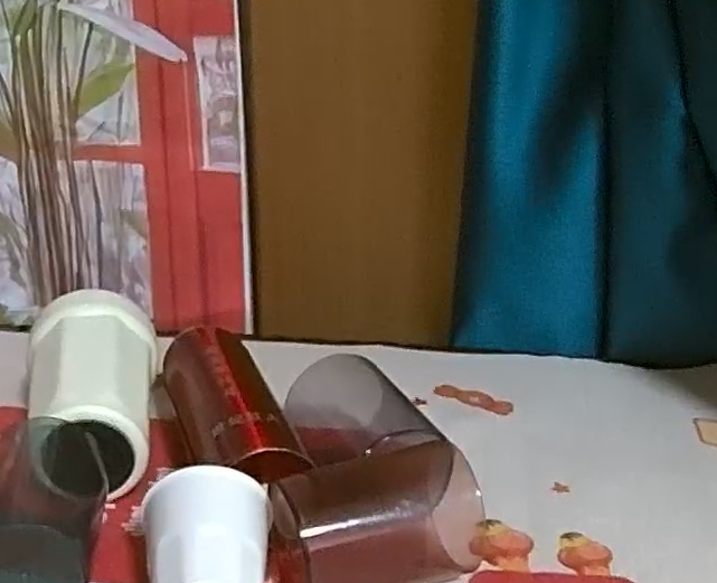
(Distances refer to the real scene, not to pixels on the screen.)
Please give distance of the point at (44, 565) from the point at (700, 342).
Approx. 54.1 centimetres
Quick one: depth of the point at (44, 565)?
Approx. 34.5 centimetres
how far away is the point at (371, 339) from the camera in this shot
Approx. 81.3 centimetres
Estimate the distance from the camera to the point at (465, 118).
Approx. 67.2 centimetres
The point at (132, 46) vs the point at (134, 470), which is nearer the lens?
The point at (134, 470)
